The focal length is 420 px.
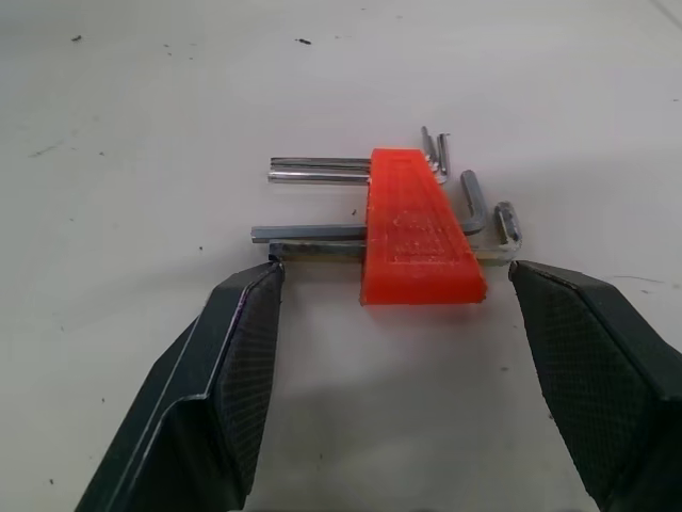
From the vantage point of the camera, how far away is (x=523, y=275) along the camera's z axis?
0.095 m

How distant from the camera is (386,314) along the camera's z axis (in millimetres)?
100

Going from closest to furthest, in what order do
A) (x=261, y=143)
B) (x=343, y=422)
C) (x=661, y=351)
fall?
(x=661, y=351) → (x=343, y=422) → (x=261, y=143)

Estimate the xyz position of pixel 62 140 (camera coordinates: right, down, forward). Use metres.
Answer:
(-0.078, -0.033, 0.119)

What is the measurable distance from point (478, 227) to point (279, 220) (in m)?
0.054

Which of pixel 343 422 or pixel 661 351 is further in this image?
pixel 343 422

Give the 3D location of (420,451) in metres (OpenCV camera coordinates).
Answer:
(0.017, 0.040, 0.085)

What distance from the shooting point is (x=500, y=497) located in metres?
0.079

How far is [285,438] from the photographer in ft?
0.275

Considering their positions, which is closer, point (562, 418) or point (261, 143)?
point (562, 418)

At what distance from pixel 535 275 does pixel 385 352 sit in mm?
37

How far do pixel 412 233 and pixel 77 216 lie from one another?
3.34 inches

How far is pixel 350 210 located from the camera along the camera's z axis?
11.2 centimetres

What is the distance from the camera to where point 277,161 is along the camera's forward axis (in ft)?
0.390

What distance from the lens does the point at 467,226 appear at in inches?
4.49

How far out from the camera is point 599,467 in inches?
2.64
